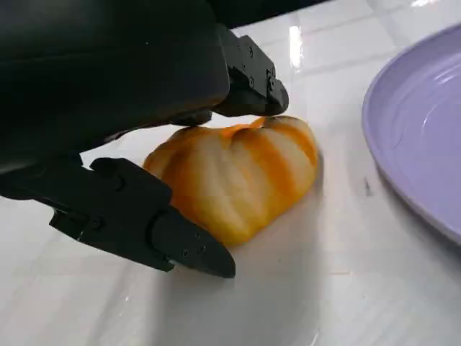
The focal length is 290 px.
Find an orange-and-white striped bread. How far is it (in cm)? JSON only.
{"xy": [237, 176], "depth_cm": 13.4}
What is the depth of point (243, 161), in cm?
13.8
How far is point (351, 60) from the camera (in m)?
0.242
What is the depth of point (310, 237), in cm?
14.1
